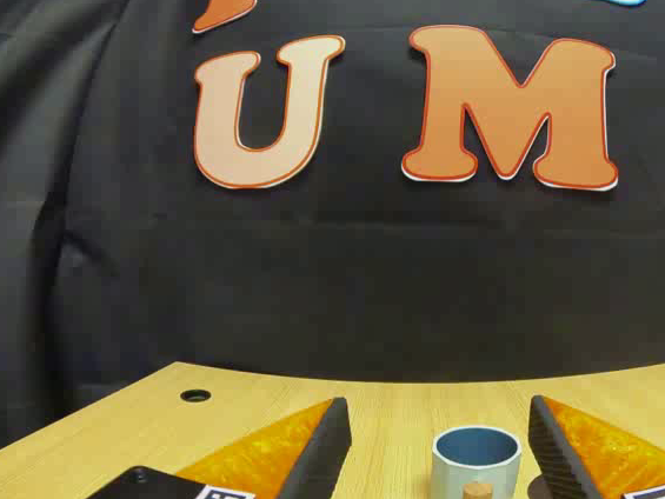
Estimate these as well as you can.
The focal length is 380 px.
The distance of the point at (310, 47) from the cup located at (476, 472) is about 75.2 centimeters.
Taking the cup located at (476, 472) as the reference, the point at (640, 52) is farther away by 24.5 centimeters.
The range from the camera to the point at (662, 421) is 28.7 centimeters.
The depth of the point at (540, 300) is 55.4 centimeters.
